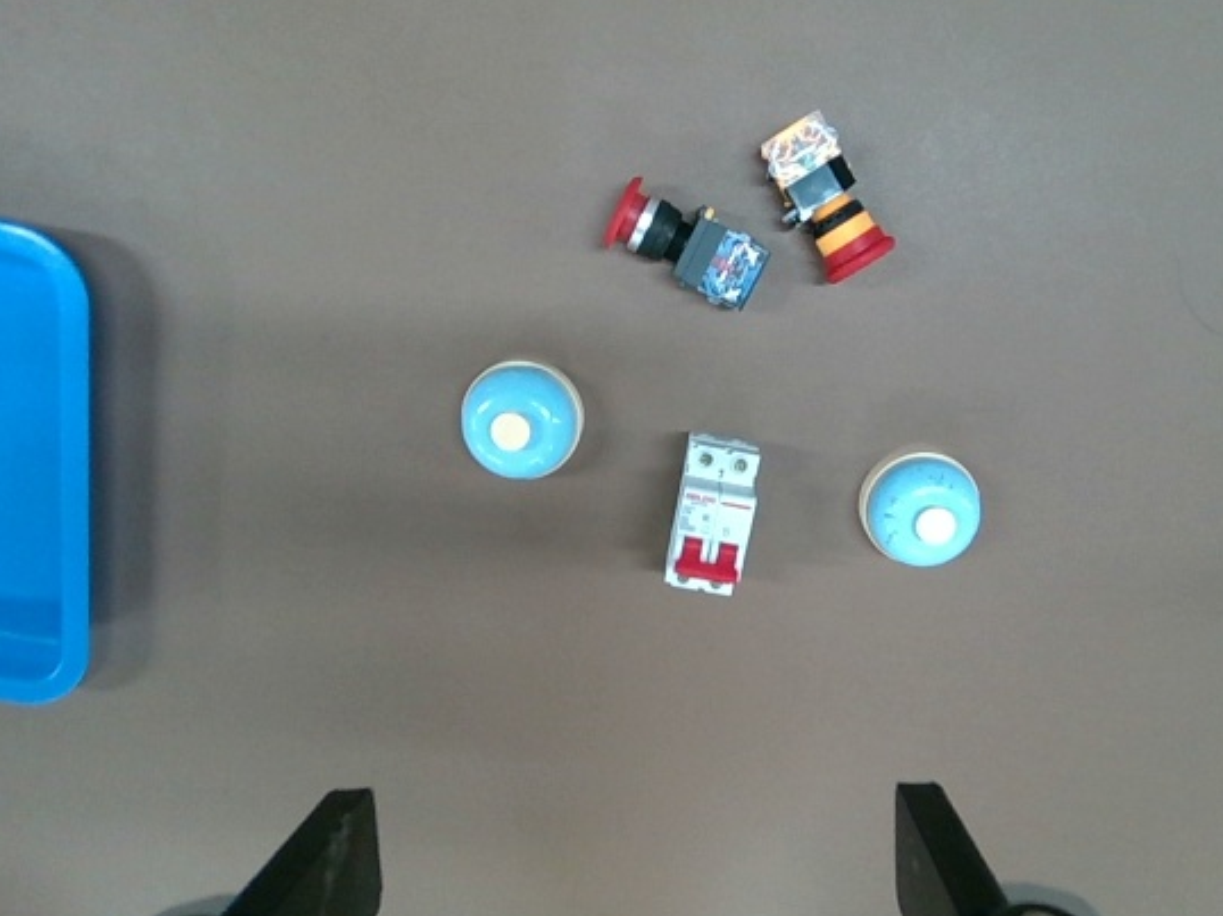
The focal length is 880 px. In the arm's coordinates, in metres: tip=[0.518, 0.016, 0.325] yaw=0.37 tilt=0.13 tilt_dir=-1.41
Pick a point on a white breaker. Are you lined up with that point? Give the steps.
White breaker: pixel (717, 501)
Spot straight below the gripper: (683, 444)
Error right in the image ≈ 0.018 m
Error up in the image ≈ -0.015 m
Image right, in the arm's axes = (cos(yaw), sin(yaw)) = (cos(0.37), sin(0.37)) = (0.932, 0.362)
Image up, in the arm's axes = (-sin(yaw), cos(yaw)) = (-0.362, 0.932)
Move = error right × image right + error up × image up = 0.018 × (0.932, 0.362) + (-0.015) × (-0.362, 0.932) = (0.022, -0.007) m
New position = tip + move = (0.518, 0.016) + (0.022, -0.007) = (0.540, 0.009) m
Distance to move = √(0.022² + (-0.007)²) = 0.023 m
Lined up (within 0.02 m)? 0.023 ≥ 0.02, so no
